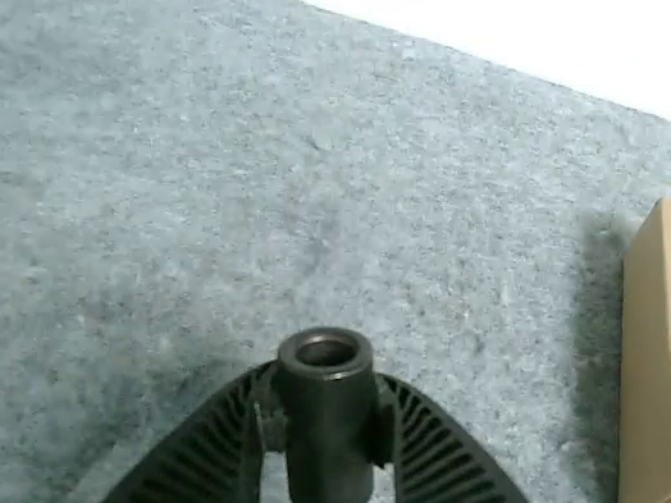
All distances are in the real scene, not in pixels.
- point-to-point distance the point at (437,184)–the point at (109,32): 224 millimeters
- the point at (616,137) camera range: 371 millimeters
- the point at (639,348) observed depth: 226 millimeters
- closer: the point at (587,72) or the point at (333,481): The point at (333,481)
- distant one of the point at (109,32), the point at (382,433): The point at (109,32)
- camera range to the point at (437,184): 311 millimeters
- distance from the point at (616,137) to the point at (382,433): 328 millimeters
